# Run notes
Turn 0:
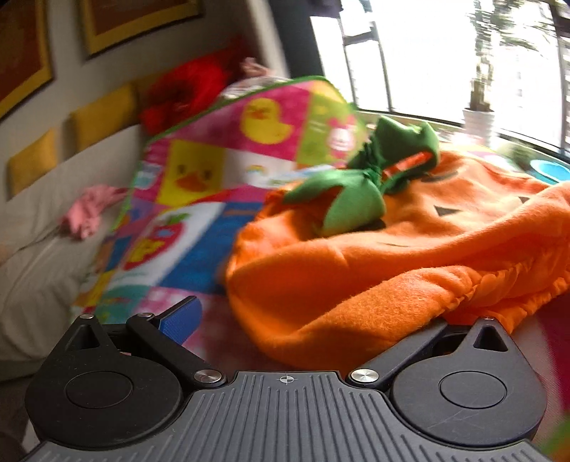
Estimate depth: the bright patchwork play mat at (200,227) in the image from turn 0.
387 mm
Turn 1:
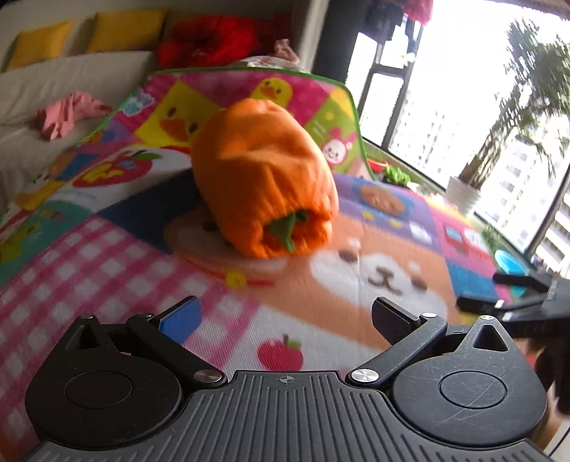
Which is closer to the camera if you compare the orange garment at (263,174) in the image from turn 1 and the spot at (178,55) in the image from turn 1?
The orange garment at (263,174) in the image from turn 1
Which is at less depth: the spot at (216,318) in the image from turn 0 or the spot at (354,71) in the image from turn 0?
The spot at (216,318) in the image from turn 0
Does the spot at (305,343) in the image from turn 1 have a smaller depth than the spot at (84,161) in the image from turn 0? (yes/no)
Yes
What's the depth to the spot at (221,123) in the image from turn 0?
653 mm
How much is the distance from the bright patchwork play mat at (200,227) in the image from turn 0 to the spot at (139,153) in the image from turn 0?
952 mm
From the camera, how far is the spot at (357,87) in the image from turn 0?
3008 mm
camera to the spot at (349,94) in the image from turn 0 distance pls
3191 mm
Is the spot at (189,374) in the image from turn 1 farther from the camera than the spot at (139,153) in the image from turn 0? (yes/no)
No
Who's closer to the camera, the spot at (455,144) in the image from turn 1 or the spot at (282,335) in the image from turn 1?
The spot at (282,335) in the image from turn 1
